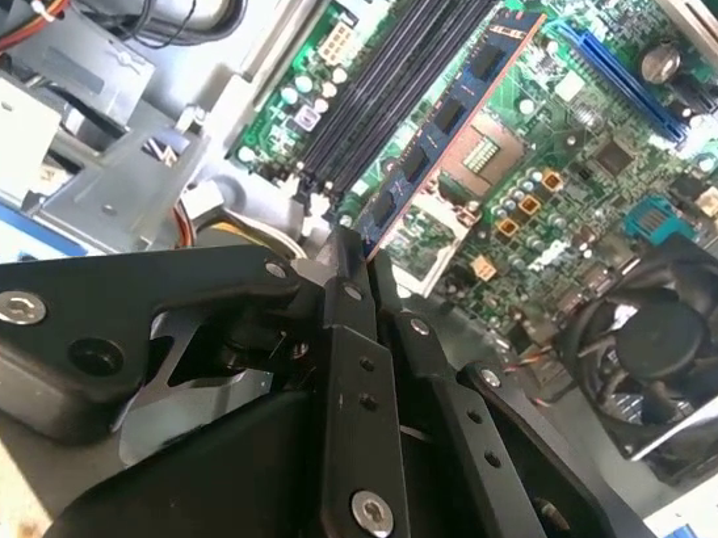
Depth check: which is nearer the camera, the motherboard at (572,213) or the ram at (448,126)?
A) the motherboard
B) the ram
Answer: B
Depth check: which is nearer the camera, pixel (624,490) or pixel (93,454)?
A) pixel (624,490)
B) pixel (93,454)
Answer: B
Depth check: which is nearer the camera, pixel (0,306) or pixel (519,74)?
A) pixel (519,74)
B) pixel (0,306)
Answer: B
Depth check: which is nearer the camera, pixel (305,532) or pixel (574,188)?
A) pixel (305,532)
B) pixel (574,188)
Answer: A
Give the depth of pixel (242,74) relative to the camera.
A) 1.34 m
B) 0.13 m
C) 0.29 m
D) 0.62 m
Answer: C
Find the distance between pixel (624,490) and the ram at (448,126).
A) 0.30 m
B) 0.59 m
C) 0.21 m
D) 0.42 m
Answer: C
